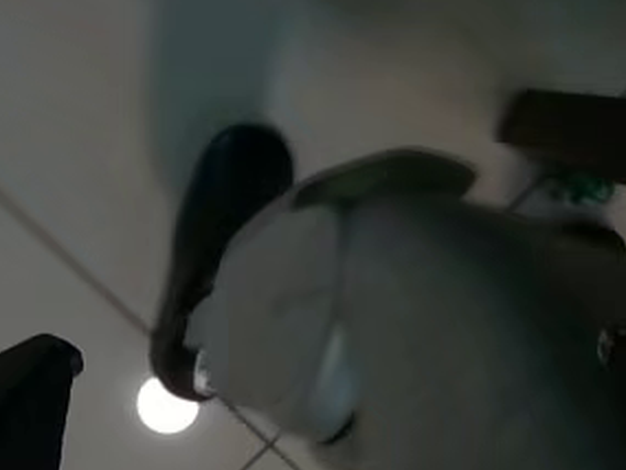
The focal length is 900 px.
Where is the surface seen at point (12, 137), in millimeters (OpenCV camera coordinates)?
(-192, -62, 560)

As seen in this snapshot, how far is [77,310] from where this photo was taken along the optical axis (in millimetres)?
584

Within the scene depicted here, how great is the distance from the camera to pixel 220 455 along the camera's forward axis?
62.4cm

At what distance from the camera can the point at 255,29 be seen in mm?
572

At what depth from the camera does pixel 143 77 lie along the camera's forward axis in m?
0.57

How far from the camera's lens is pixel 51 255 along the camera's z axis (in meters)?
0.57

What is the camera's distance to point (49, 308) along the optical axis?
580 millimetres

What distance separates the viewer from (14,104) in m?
0.56

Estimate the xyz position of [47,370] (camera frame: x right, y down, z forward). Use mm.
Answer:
(-30, 15, 99)

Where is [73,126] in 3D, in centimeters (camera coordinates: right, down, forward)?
(-15.4, -7.0, 56.5)

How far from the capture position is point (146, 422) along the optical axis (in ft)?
1.99

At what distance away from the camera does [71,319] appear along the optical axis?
58.4cm
